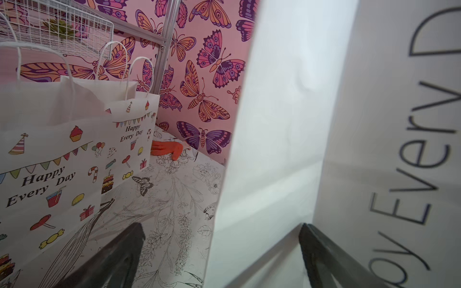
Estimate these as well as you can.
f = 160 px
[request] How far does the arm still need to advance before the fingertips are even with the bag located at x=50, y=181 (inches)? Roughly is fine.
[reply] Looks like 6 inches.
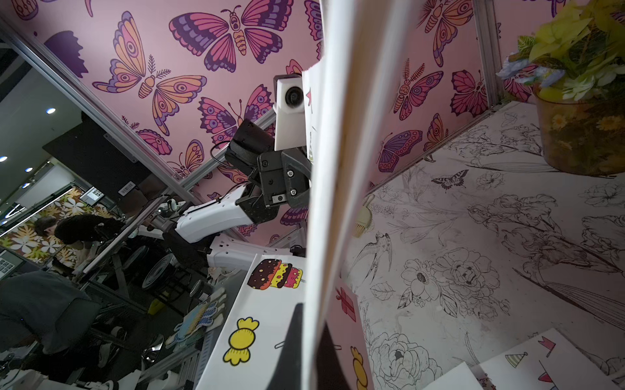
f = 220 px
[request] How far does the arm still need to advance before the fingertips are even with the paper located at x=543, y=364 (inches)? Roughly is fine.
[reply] Looks like 5 inches.
